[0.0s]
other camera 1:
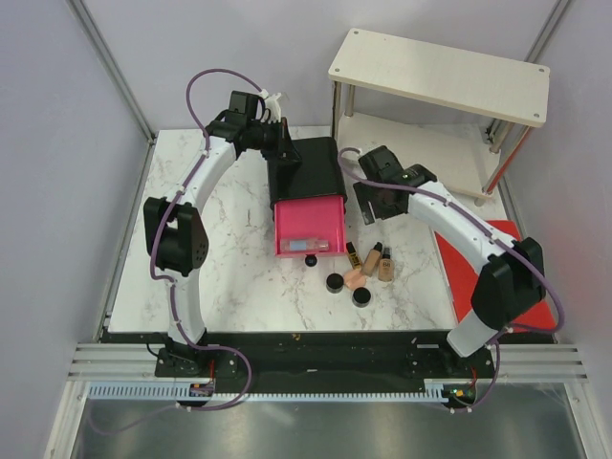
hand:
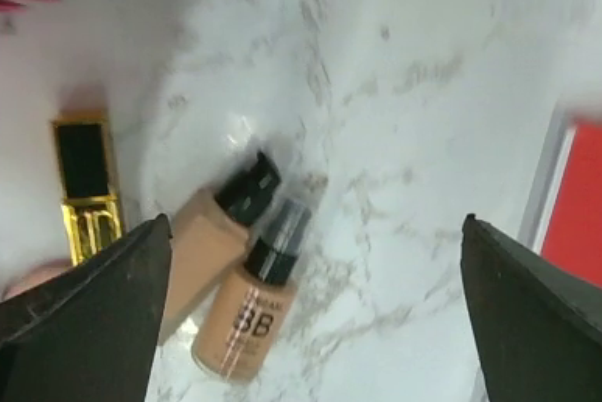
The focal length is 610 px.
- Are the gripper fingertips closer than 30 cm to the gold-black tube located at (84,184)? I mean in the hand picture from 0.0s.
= Yes.
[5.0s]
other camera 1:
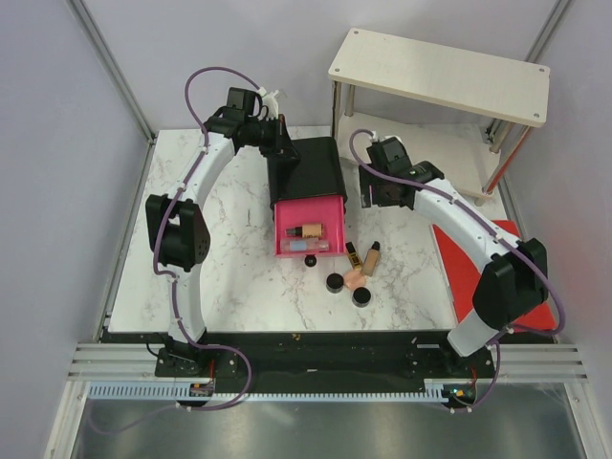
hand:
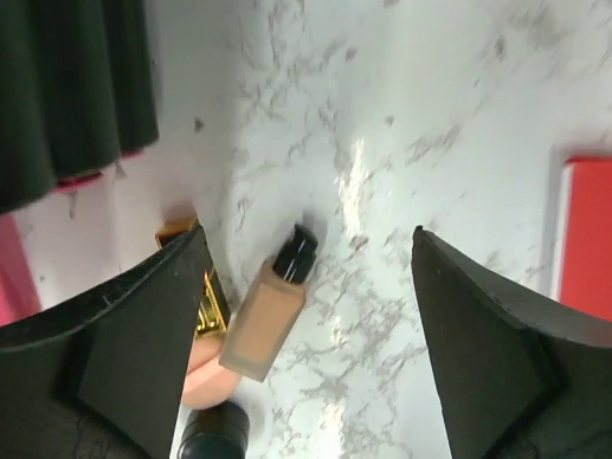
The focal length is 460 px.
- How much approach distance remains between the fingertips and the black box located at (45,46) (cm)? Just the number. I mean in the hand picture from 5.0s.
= 5.2
